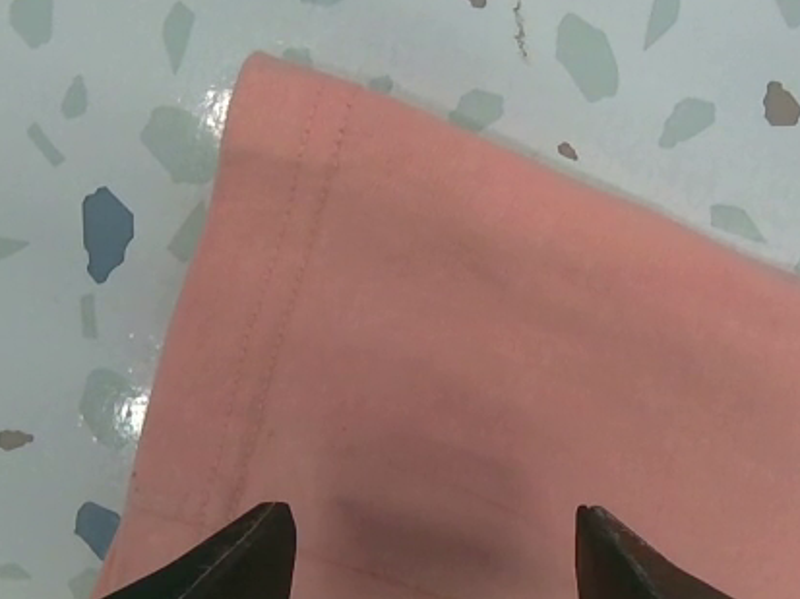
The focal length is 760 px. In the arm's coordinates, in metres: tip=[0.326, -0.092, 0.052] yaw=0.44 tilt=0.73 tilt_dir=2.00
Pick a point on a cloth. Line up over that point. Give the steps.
Cloth: at (436, 346)
Spot straight below the gripper: (436, 476)
Offset right in the picture ≈ 0.000 m
Offset up in the picture ≈ 0.032 m
Picture right, in the arm's axes = (cos(yaw), sin(yaw)) = (cos(0.44), sin(0.44)) = (0.905, 0.426)
Picture up, in the arm's axes = (-sin(yaw), cos(yaw)) = (-0.426, 0.905)
Move = offset right × picture right + offset up × picture up = 0.000 × (0.905, 0.426) + 0.032 × (-0.426, 0.905) = (-0.014, 0.029) m
Target = tip + move = (0.326, -0.092) + (-0.014, 0.029) = (0.312, -0.063) m
Distance to move = √((-0.014)² + 0.029²) = 0.032 m
Lined up before the move (within 0.02 m)? 0.032 ≥ 0.02, so no
